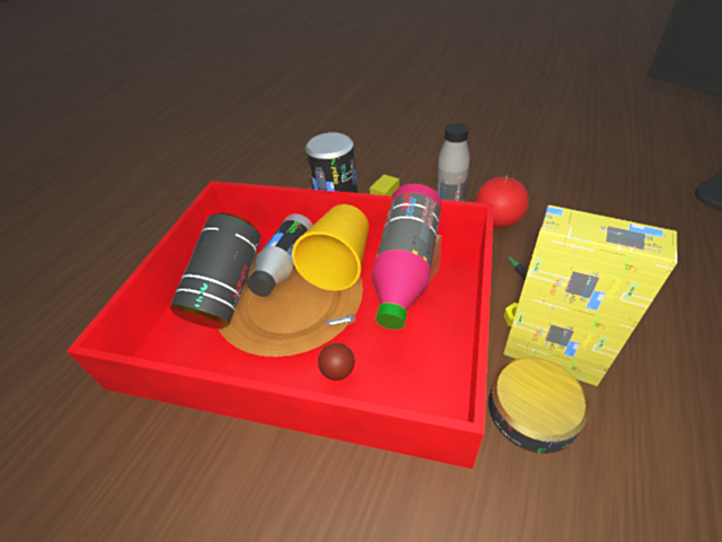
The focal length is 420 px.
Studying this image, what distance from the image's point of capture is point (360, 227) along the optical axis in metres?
0.519

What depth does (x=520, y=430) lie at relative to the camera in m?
0.370

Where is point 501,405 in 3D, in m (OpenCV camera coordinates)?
(0.129, 0.124, 0.385)

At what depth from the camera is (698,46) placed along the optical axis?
59.7 cm

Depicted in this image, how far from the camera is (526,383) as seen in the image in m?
0.398

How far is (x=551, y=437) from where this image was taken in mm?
363

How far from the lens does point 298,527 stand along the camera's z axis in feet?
1.177

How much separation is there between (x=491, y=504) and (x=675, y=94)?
915 mm

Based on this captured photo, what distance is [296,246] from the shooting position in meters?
0.494

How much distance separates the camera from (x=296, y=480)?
38.6 cm

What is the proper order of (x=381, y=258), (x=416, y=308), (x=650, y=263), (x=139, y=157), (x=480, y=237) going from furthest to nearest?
(x=139, y=157) > (x=480, y=237) > (x=416, y=308) > (x=381, y=258) > (x=650, y=263)

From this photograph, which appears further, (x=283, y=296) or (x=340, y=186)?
(x=340, y=186)

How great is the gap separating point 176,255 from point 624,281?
1.640 feet

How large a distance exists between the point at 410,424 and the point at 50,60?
5.315 ft

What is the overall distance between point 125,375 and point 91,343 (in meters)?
0.053

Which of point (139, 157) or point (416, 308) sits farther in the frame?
point (139, 157)

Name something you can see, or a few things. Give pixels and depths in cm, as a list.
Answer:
- ball (336, 361): 42.6 cm
- box (588, 289): 35.2 cm
- block (385, 185): 67.7 cm
- bottle (278, 255): 49.9 cm

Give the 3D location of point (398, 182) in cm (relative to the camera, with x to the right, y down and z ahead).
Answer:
(6.2, -14.6, 69.1)
